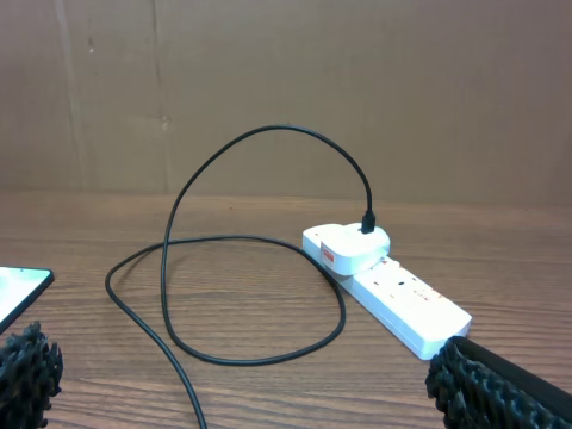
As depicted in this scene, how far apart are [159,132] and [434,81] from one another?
414mm

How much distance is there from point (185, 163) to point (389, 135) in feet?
1.05

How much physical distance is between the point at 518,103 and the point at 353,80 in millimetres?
239

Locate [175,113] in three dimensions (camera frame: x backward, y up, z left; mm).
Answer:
(-580, 154, 169)

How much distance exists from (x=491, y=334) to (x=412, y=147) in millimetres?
317

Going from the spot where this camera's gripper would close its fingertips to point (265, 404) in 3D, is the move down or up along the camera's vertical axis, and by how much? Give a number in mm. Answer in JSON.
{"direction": "down", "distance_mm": 108}

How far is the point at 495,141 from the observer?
60.2cm

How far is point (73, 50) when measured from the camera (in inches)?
21.24

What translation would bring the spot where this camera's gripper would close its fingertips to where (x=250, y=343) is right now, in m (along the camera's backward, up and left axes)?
(-0.247, -0.080, 0.023)

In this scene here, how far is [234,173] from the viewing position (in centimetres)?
62.0

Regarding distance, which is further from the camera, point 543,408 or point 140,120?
point 140,120

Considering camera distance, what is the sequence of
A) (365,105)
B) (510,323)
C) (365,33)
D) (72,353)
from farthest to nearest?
(365,105), (365,33), (510,323), (72,353)

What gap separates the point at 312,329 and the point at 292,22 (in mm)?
408

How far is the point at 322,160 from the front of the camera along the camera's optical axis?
61.2 centimetres

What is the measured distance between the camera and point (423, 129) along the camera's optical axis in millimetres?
594

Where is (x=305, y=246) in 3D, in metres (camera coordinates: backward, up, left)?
(-0.474, -0.038, -0.023)

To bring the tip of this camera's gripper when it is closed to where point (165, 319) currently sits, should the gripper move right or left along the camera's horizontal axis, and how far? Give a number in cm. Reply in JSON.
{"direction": "left", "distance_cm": 10.7}

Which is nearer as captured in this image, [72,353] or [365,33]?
[72,353]

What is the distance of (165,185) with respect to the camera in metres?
0.63

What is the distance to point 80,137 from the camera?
1.946ft

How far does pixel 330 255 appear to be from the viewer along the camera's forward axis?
0.40m

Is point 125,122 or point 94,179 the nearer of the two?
point 125,122

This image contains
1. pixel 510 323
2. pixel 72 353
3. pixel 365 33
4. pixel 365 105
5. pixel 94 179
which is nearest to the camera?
pixel 72 353

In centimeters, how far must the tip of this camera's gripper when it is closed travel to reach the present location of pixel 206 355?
25.0

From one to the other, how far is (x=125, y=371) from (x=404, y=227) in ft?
1.33

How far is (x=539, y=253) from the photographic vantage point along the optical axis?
0.51 meters

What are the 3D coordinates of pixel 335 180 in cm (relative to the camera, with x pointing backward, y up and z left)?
(-62.7, 5.4, -7.8)
